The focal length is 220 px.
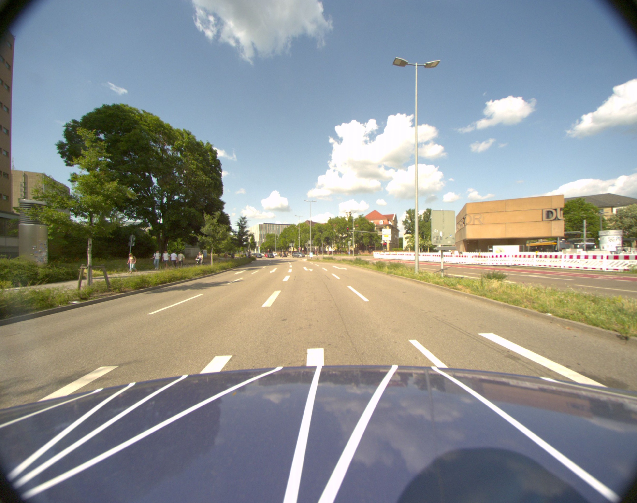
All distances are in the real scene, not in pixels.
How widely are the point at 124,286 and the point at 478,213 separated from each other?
34996 mm

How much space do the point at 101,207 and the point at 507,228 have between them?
36.2m

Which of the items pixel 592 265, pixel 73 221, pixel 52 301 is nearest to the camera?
pixel 52 301

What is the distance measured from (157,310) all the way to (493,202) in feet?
114

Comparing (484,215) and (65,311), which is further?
(484,215)

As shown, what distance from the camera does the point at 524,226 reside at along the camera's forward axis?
26.5m

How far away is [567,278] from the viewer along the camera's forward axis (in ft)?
38.2

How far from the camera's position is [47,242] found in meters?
12.1

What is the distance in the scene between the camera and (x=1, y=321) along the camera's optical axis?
576 centimetres

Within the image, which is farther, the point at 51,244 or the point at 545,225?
the point at 545,225

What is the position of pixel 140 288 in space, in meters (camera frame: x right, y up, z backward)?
(-8.10, -1.56, -10.10)

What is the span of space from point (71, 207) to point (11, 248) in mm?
21509

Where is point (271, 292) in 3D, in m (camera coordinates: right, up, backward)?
(-2.11, -1.65, -9.69)

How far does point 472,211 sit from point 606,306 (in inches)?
1067

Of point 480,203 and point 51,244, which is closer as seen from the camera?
point 51,244

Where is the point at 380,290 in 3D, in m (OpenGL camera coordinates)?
(2.42, -1.47, -8.99)

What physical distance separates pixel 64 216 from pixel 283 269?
1502 centimetres

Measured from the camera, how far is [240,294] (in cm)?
954

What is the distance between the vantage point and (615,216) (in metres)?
73.6

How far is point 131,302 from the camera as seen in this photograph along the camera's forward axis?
842cm

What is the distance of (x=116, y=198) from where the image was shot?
27.6 ft

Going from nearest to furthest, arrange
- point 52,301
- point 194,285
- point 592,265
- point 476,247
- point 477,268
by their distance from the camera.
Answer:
point 52,301 < point 194,285 < point 592,265 < point 477,268 < point 476,247

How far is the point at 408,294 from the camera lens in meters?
8.12
